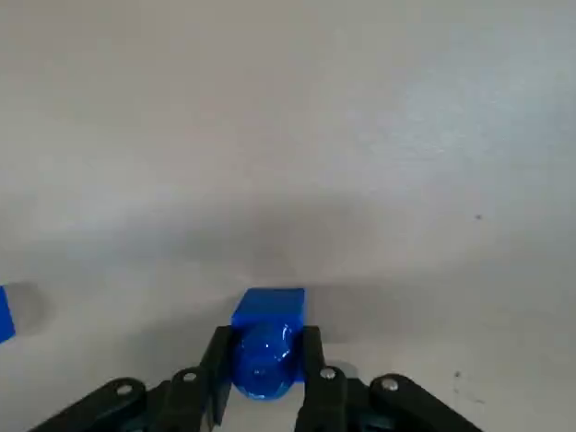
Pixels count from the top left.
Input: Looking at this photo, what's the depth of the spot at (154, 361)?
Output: That's 8 inches.
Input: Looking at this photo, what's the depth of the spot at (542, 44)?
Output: That's 7 inches.
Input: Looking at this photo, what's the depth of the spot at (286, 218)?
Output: That's 7 inches.
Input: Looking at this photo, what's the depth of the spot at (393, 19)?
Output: That's 7 inches.
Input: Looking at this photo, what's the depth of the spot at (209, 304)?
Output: That's 8 inches.
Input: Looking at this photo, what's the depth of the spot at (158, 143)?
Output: That's 8 inches.
